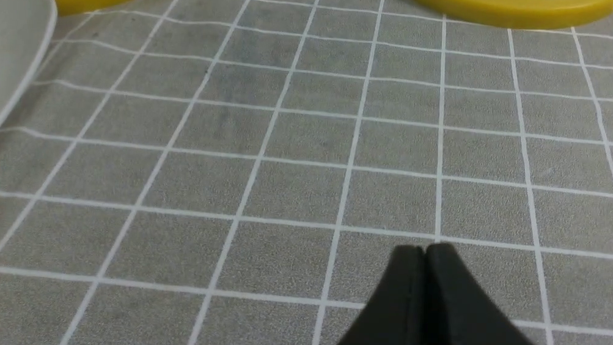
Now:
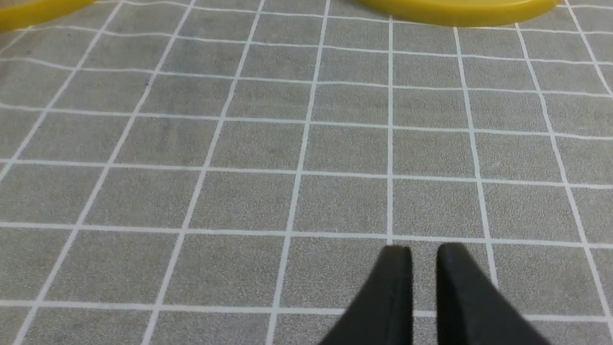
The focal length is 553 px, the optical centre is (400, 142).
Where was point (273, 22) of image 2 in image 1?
[328, 17]
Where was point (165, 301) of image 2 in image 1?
[217, 286]
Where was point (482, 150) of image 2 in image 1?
[533, 156]
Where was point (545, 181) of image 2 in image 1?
[598, 192]
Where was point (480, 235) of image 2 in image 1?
[529, 242]
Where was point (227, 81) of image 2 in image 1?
[283, 73]
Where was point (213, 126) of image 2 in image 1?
[268, 117]
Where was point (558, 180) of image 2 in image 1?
[612, 191]
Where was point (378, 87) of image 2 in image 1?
[429, 86]
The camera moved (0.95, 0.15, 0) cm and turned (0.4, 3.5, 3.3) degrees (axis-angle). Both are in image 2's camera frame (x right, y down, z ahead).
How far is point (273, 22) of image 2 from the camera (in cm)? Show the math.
Same point in image 1: (328, 17)
Lens distortion: small
Without the rotation = (328, 17) rotated by (-0.4, -3.5, -3.3) degrees = (286, 25)
Shift in x = 286 - 273 = 13 px
Pixels from centre = 286 - 400 = -114 px
Depth = (focal length · move right - pixels from centre · move ahead) / shift = (553 · 0.95 - (-114) · 0) / 13 = (525.35 - 0) / 13 = 525.35 / 13 = 40.4 cm
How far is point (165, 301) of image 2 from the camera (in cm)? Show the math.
Same point in image 1: (217, 286)
Lens distortion: small
Without the rotation = (217, 286) rotated by (-0.4, -3.5, -3.3) degrees = (187, 305)
Shift in x = 187 - 165 = 22 px
Pixels from centre = 187 - 400 = -213 px
Depth = (focal length · move right - pixels from centre · move ahead) / shift = (553 · 0.95 - (-213) · 0) / 22 = (525.35 - 0) / 22 = 525.35 / 22 = 23.9 cm
